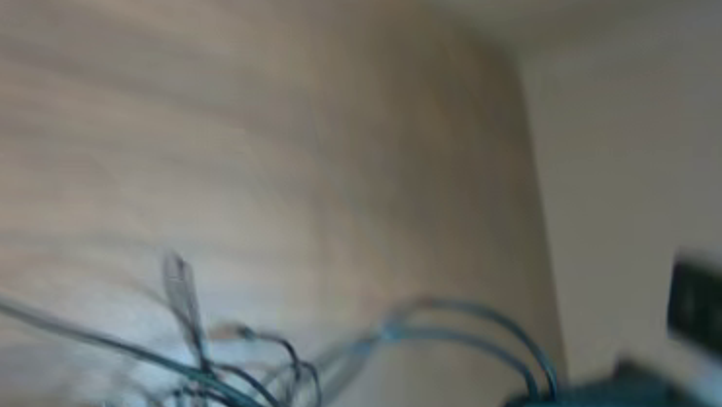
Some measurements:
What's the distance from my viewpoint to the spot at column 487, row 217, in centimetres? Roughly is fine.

83 cm

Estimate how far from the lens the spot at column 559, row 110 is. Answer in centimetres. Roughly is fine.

103 cm

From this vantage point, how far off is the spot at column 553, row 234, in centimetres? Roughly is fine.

101 cm

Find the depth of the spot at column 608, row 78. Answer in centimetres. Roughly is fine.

99 cm

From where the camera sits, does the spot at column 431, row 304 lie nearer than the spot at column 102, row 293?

no

